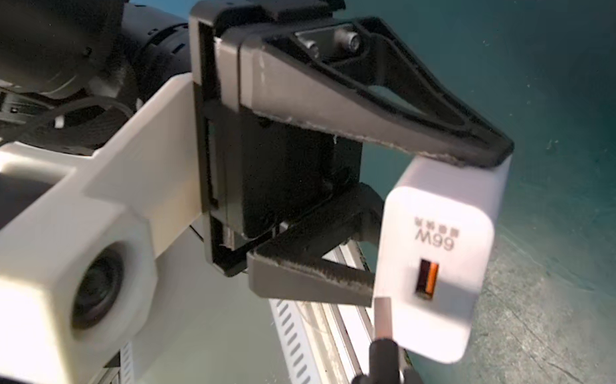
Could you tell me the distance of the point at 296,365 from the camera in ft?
1.571

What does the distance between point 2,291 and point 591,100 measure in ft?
1.091

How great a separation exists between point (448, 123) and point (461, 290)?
4.9 cm

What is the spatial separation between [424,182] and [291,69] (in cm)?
5.1

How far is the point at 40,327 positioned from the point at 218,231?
0.291 ft

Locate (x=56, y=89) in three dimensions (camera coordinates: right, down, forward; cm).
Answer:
(-10.0, -4.0, 19.8)

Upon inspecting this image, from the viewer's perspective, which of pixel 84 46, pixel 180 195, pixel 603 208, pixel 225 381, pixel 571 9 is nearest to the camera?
pixel 180 195

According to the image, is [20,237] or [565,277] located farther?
[565,277]

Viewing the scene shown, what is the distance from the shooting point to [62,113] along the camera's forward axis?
206mm

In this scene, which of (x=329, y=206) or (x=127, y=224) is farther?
(x=329, y=206)

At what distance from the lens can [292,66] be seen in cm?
13.3

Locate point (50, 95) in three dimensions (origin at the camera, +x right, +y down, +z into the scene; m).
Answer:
(-0.104, -0.039, 0.203)

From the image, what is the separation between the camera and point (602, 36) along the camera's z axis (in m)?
0.289

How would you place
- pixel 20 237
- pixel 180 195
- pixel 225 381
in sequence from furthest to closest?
pixel 225 381 → pixel 180 195 → pixel 20 237

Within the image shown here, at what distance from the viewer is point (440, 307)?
12.1 centimetres

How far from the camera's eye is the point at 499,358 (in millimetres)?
312

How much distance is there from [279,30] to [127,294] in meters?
0.083

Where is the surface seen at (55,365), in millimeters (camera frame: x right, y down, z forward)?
(-50, 32, 103)

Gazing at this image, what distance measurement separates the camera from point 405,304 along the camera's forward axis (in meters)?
0.125

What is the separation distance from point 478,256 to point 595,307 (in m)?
0.216

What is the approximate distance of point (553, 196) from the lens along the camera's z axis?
0.299 m

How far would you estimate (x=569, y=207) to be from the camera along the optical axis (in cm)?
28.9

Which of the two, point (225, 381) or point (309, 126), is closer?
point (309, 126)
